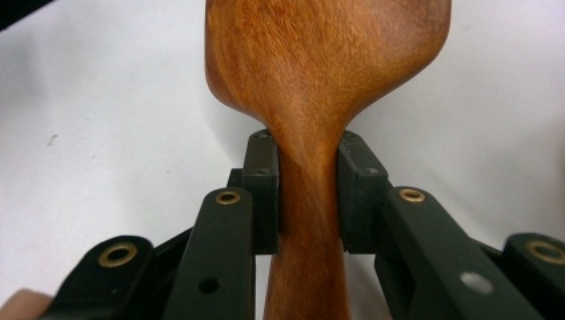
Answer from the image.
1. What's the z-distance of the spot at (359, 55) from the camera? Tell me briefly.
Approximately 7cm.
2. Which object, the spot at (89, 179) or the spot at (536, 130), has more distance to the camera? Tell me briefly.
Probably the spot at (89, 179).
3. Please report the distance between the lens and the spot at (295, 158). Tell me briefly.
It's 8cm away.
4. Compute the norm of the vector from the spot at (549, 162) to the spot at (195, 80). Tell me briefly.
Roughly 18cm.
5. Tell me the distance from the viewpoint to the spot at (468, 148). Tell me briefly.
It's about 13cm away.
